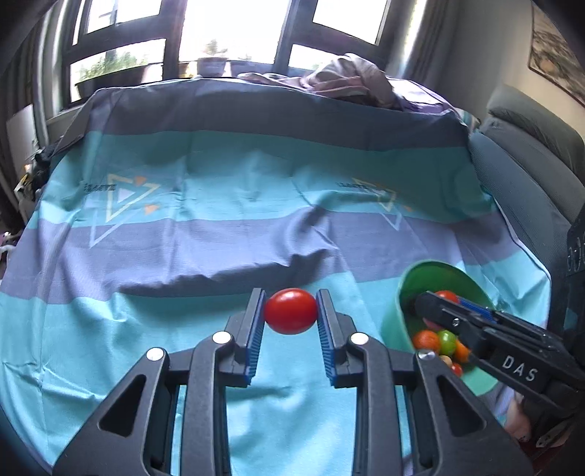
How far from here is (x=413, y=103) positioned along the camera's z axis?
49.2cm

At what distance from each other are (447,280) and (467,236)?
0.363 m

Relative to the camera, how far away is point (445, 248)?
0.442 m

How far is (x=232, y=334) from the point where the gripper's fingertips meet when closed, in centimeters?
5.5

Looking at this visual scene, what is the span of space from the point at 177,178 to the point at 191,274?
0.258 meters

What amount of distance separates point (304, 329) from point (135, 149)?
51.5 centimetres

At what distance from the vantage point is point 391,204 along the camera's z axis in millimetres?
508

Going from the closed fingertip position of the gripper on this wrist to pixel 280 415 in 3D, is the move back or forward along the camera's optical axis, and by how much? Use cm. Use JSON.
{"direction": "forward", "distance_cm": 4.4}

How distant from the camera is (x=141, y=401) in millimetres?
41

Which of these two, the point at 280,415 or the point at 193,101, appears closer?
the point at 280,415

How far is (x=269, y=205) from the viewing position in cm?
41.3

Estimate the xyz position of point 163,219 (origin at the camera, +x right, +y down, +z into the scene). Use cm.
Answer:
(-21.7, -3.4, 32.9)

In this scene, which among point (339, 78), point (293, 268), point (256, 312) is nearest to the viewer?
point (256, 312)

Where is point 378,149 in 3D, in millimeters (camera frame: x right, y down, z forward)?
(249, -262, 580)

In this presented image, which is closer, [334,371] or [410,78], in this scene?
[334,371]

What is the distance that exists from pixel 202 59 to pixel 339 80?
0.866 metres

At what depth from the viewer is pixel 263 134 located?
1.607 feet

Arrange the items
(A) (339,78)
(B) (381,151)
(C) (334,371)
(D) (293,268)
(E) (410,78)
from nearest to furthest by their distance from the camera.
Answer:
(C) (334,371) < (D) (293,268) < (A) (339,78) < (B) (381,151) < (E) (410,78)

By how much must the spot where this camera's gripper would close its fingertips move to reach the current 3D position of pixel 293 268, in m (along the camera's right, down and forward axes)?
(0.000, 0.002, 0.156)

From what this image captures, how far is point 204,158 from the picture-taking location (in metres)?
0.436

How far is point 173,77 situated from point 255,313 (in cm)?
119.9

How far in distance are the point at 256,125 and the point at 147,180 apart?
27.9cm

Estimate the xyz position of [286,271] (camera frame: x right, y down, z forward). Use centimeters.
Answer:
(-0.8, 4.1, 28.3)

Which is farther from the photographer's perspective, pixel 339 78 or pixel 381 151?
pixel 381 151

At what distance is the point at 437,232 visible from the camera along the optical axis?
48.5 cm

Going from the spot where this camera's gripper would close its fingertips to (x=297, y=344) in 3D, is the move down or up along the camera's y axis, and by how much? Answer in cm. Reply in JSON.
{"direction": "down", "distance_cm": 8.6}

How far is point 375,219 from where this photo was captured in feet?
1.460
